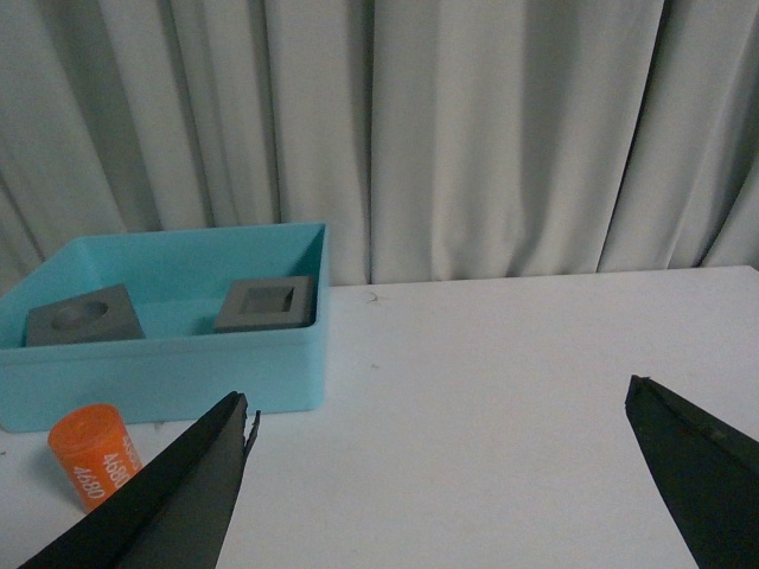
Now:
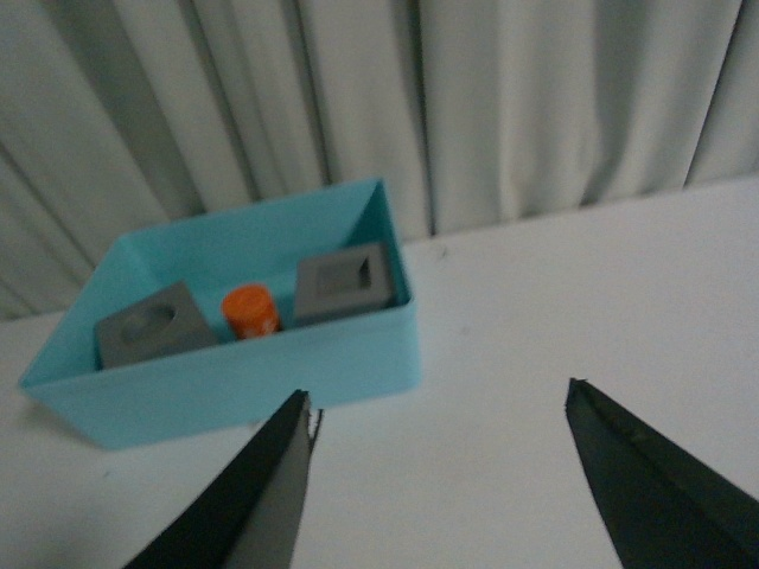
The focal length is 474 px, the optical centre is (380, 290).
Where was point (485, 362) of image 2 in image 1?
[385, 394]
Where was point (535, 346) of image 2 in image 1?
[432, 386]
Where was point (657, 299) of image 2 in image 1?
[547, 360]
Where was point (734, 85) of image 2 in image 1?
[637, 193]
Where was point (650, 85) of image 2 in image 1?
[568, 181]
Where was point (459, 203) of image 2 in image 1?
[396, 258]
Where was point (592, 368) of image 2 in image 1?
[477, 410]
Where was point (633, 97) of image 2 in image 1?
[554, 189]
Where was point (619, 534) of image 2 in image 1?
on the gripper
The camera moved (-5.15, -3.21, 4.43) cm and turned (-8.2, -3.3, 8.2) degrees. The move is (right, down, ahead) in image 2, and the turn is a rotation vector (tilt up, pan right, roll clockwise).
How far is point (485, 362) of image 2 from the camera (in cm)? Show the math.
Match in image 1: (385, 394)
Lens distortion: small
Corrected for the turn = (385, 394) rotated by (8.2, 3.3, -8.2) degrees = (422, 321)
Shift in x = 422 - 485 = -63 px
Pixels from centre = 422 - 380 = 42 px
Depth = (focal length * move right - pixels from centre * move ahead) / shift = (474 * (-5.15) - 42 * 4.43) / (-63) = (-2441.1 - 186.06) / (-63) = -2627.16 / (-63) = 41.7 cm
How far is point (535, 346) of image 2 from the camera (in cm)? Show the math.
Match in image 1: (432, 386)
Lens distortion: small
Corrected for the turn = (432, 386) rotated by (8.2, 3.3, -8.2) degrees = (467, 307)
Shift in x = 467 - 535 = -68 px
Pixels from centre = 467 - 380 = 87 px
Depth = (focal length * move right - pixels from centre * move ahead) / shift = (474 * (-5.15) - 87 * 4.43) / (-68) = (-2441.1 - 385.41) / (-68) = -2826.51 / (-68) = 41.6 cm
